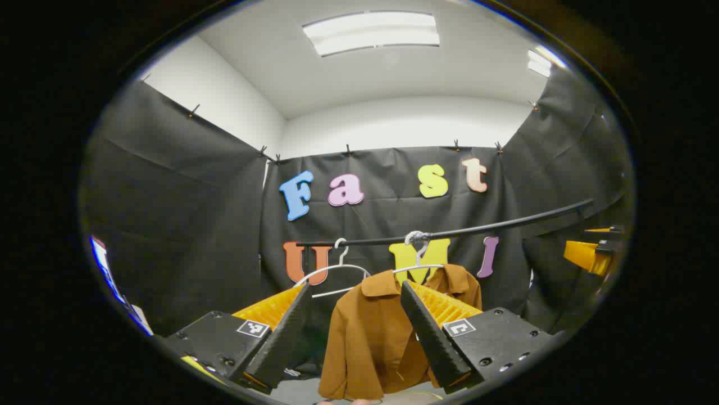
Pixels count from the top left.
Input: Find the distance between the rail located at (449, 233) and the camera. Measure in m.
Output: It's roughly 0.345 meters from the lens.
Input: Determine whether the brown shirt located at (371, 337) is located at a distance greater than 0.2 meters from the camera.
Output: yes
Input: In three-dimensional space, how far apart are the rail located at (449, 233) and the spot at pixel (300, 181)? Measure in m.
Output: The distance is about 1.048 meters.
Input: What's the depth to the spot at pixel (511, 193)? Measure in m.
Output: It's about 0.847 meters away.
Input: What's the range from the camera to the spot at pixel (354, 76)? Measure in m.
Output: It's 1.650 meters away.
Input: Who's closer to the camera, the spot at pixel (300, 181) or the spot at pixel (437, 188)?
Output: Going with the spot at pixel (437, 188).
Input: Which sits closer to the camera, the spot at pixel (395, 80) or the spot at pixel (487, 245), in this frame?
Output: The spot at pixel (487, 245) is nearer.
